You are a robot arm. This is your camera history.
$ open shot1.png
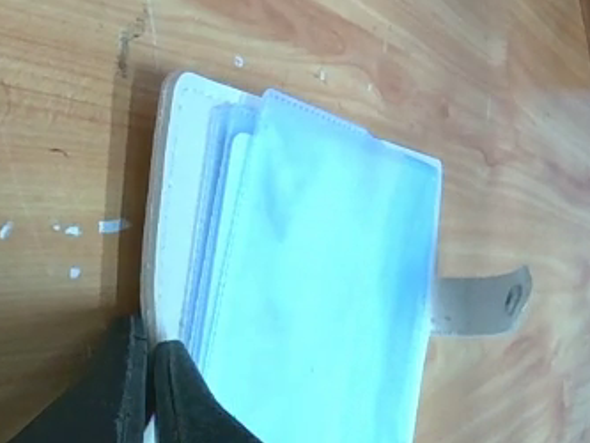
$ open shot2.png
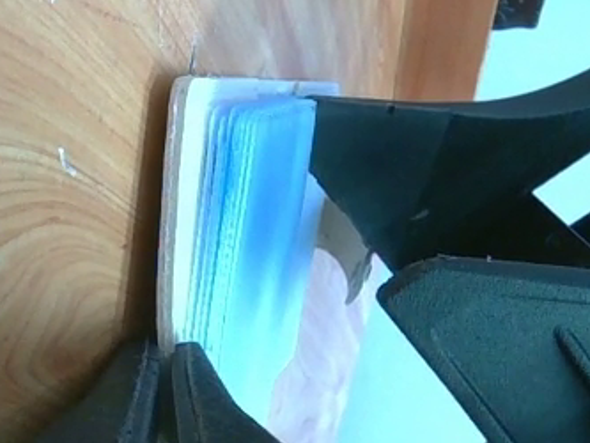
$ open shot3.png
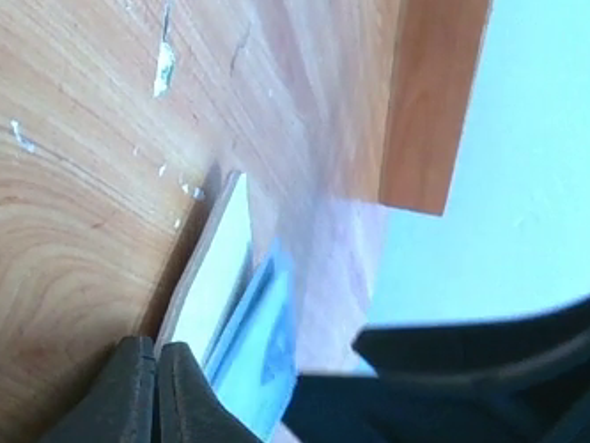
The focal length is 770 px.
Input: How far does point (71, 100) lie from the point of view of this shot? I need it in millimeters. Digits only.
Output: 107
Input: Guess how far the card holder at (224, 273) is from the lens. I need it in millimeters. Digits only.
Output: 173
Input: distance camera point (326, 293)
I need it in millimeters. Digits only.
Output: 426
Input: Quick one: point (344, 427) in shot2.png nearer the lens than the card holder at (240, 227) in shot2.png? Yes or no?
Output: No.
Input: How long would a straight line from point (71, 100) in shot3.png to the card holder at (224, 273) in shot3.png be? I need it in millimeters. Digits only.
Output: 74
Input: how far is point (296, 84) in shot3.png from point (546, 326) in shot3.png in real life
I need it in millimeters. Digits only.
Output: 147
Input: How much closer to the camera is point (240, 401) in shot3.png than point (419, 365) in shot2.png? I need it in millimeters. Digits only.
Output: 633
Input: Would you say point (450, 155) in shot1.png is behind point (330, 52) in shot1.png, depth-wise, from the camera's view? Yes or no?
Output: Yes.
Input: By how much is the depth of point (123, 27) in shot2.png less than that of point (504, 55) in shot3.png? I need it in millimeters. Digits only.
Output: 751
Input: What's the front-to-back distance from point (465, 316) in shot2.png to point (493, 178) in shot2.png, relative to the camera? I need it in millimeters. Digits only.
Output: 95
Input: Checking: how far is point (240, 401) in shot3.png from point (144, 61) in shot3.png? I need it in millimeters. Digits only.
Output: 89
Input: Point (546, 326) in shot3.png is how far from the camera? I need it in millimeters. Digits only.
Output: 317
